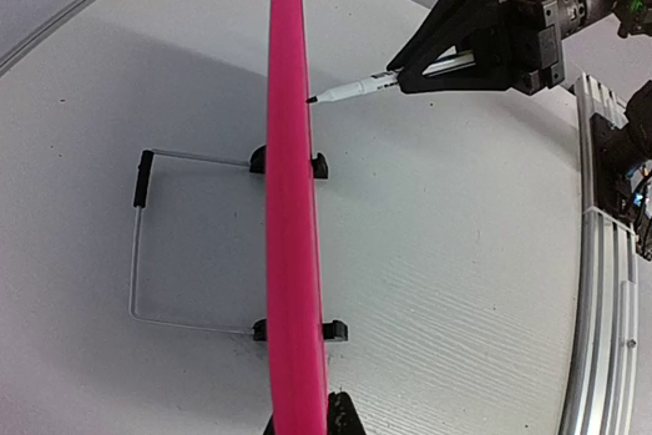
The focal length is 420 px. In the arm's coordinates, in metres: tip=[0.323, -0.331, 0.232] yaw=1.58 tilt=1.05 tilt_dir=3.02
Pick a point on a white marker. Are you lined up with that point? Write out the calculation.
White marker: pixel (385, 80)
Where the gripper would land if lowered vertically: (249, 429)
Gap right in the image ≈ 0.055 m
Gap up in the image ≈ 0.190 m
Image right, in the arm's axes = (cos(yaw), sin(yaw)) = (cos(1.58), sin(1.58)) = (-0.009, 1.000)
Image up, in the arm's axes = (-sin(yaw), cos(yaw)) = (-1.000, -0.009)
Move = gap right * image right + gap up * image up = 0.055 * (-0.009, 1.000) + 0.190 * (-1.000, -0.009) = (-0.190, 0.053) m
Goal = tip + move = (0.323, -0.331) + (-0.190, 0.053) = (0.133, -0.278) m
Distance to move = sqrt((-0.190)^2 + 0.053^2) = 0.197 m
Lined up (within 0.02 m)? 0.197 >= 0.02, so no
